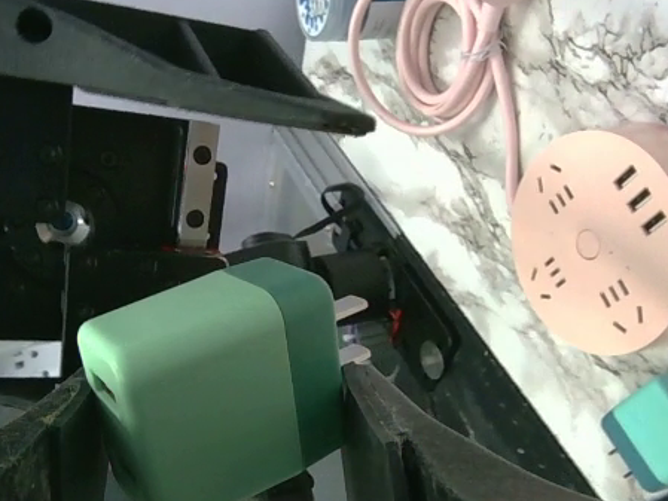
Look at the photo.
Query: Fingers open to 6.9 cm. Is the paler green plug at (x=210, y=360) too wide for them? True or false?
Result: False.
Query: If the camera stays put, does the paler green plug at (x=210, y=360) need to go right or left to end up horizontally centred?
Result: Right.
